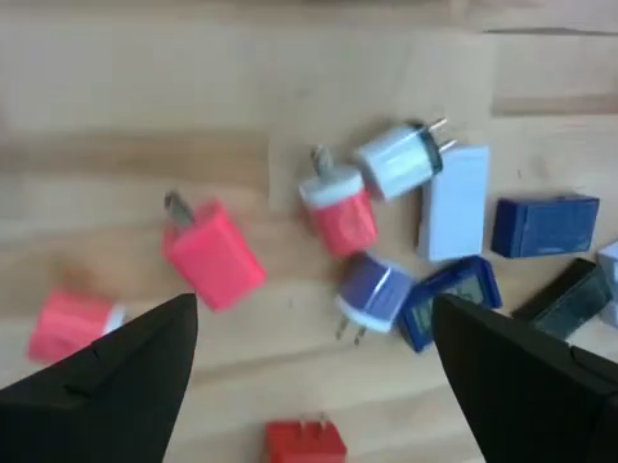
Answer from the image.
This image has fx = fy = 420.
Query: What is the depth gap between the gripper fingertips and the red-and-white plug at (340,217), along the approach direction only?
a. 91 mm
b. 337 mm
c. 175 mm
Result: a.
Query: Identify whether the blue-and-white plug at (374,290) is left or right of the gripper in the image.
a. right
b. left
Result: a.
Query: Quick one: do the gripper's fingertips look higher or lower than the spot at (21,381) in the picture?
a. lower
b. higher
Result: b.
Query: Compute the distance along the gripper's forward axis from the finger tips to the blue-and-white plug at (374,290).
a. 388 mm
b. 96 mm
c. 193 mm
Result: b.
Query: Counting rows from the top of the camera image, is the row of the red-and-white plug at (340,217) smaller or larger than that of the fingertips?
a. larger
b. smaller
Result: b.
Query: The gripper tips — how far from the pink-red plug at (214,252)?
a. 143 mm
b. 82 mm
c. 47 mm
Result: b.
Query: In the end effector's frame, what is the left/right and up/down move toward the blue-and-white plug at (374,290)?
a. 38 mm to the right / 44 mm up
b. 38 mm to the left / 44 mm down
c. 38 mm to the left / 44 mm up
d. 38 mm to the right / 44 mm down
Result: d.
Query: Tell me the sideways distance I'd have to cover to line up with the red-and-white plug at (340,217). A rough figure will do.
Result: 18 mm to the right.
